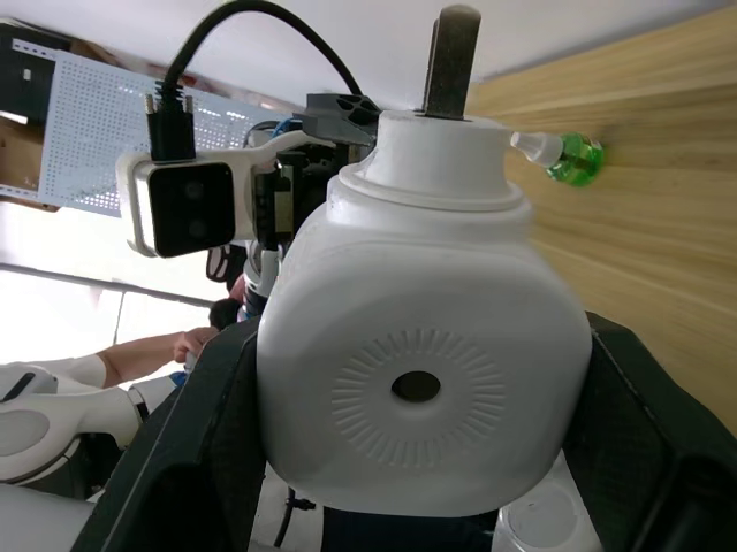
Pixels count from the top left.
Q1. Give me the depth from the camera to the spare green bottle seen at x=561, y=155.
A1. The camera sees the spare green bottle seen at x=561, y=155 at a depth of 39.2cm.

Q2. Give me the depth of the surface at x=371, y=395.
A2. The camera sees the surface at x=371, y=395 at a depth of 7.6cm.

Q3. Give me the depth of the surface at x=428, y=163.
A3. The camera sees the surface at x=428, y=163 at a depth of 7.1cm.

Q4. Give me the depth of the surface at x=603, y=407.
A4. The camera sees the surface at x=603, y=407 at a depth of 7.3cm.

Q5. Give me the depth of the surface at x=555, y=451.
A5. The camera sees the surface at x=555, y=451 at a depth of 8.3cm.

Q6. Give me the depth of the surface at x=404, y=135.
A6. The camera sees the surface at x=404, y=135 at a depth of 7.2cm.

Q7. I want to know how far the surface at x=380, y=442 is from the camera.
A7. From the viewpoint of this photo, the surface at x=380, y=442 is 8.1cm away.

